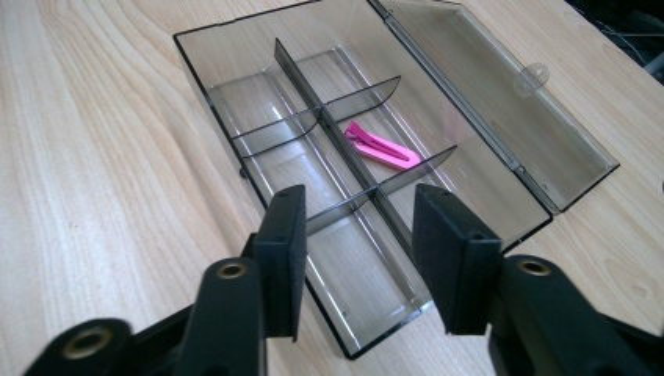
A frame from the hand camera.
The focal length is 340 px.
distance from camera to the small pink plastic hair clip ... 21.7 cm
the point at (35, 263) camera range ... 16.5 cm
